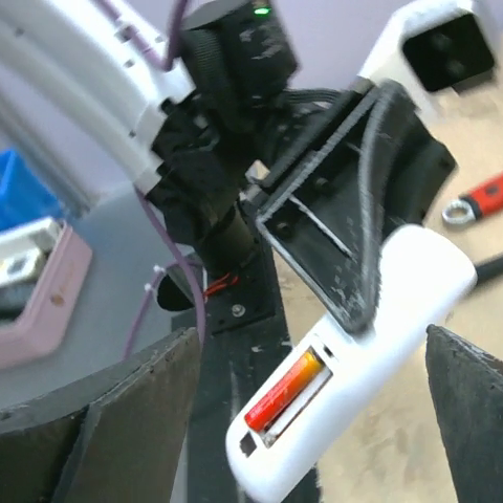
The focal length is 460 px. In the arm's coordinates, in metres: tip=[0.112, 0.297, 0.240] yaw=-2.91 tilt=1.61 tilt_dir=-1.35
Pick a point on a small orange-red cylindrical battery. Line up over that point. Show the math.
Small orange-red cylindrical battery: pixel (306, 369)
Where the gripper would land: below the image
Offset right in the image ≈ -0.020 m
Offset up in the image ≈ 0.020 m
Image right, in the arm's axes = (cos(yaw), sin(yaw)) = (cos(-2.91), sin(-2.91)) = (-0.973, -0.230)
Image up, in the arm's axes = (-sin(yaw), cos(yaw)) = (0.230, -0.973)
Move = offset right * image right + offset up * image up = -0.020 * (-0.973, -0.230) + 0.020 * (0.230, -0.973) = (0.024, -0.015) m
Goal = tip + move = (0.112, 0.297) + (0.024, -0.015) = (0.136, 0.282) m
Distance to move = sqrt(0.024^2 + (-0.015)^2) = 0.028 m
Lined up to begin with (within 0.02 m)? 0.028 >= 0.02, so no
